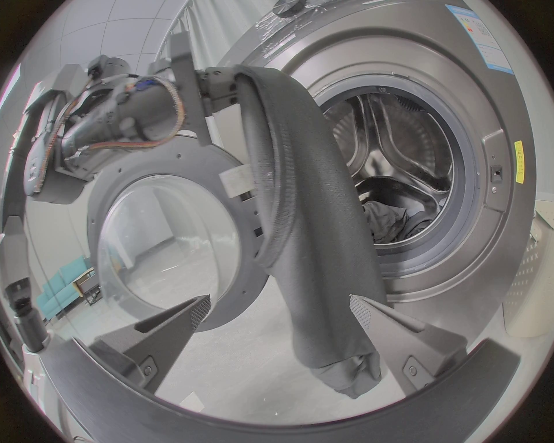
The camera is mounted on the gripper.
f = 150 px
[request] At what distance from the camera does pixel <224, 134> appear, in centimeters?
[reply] Estimated at 33.0 centimeters.
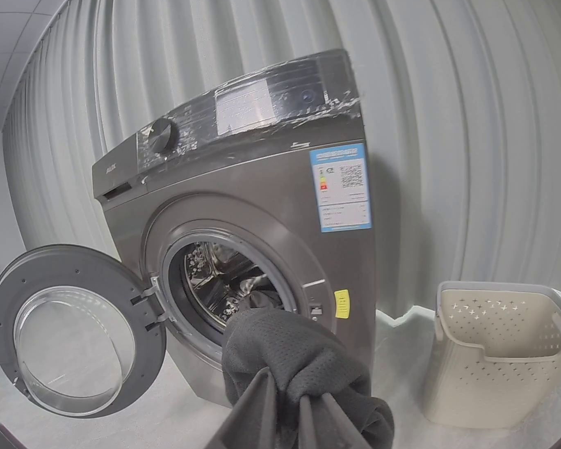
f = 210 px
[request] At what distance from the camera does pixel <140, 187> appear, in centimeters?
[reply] Estimated at 38.0 centimeters.
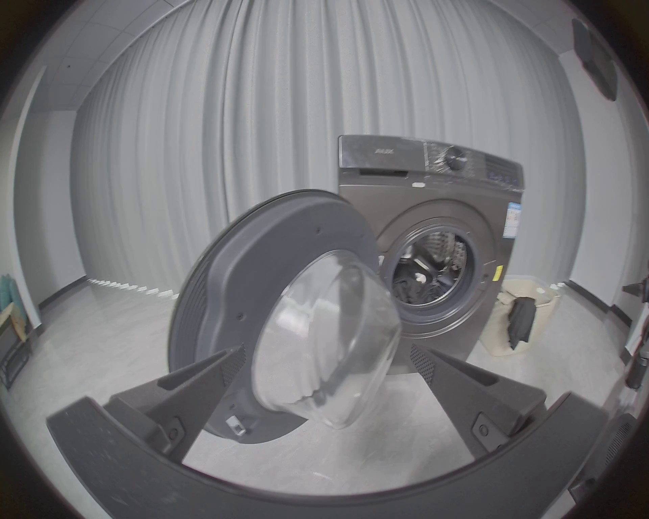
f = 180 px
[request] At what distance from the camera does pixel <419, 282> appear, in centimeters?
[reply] Estimated at 71.6 centimeters.
